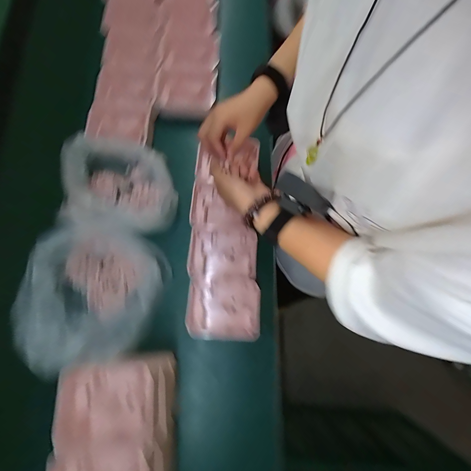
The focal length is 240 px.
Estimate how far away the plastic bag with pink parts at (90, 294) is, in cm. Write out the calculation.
Opposite edges: (110, 215), (43, 378)
Real span: about 31.6 cm
Apparent span = sqrt((110 - 43)^2 + (378 - 215)^2) = 176 px
Distance = focal length * real span / apparent span = 240 * 31.6 / 176 = 43.1 cm
